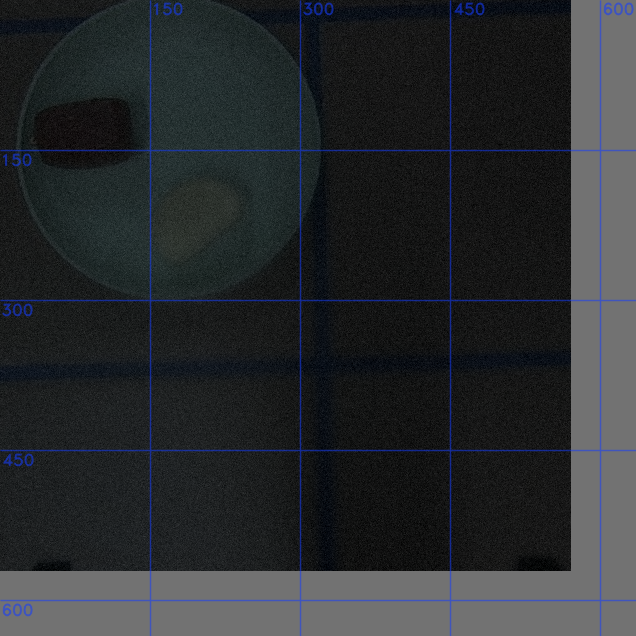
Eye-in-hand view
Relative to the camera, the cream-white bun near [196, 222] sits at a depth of 49.3 centimetres.
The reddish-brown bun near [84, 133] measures 4.4 centimetres across.
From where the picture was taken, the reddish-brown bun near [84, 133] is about 45.7 centimetres away.
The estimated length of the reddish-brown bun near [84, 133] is 6.3 centimetres.
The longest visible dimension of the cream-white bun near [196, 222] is 6.6 centimetres.
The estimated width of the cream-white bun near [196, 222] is 4.6 centimetres.
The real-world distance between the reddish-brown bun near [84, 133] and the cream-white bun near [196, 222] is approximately 9.4 centimetres.
